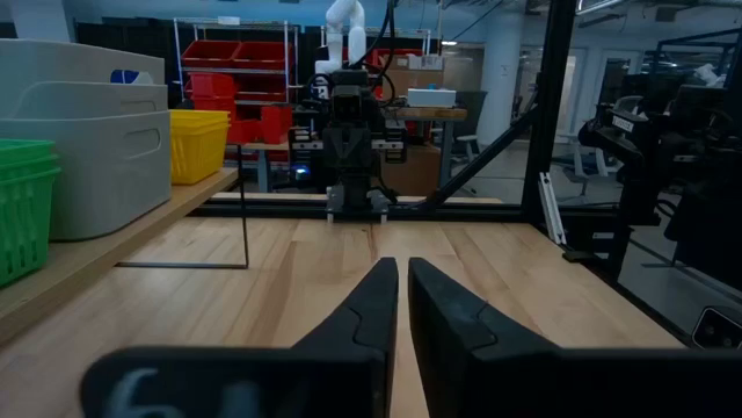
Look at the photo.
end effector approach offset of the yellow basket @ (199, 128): 31.5 centimeters
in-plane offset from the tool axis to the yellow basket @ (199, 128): left 20.0 centimeters; up 0.3 centimeters
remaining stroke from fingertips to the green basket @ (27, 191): 9.0 centimeters
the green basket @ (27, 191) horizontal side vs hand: left
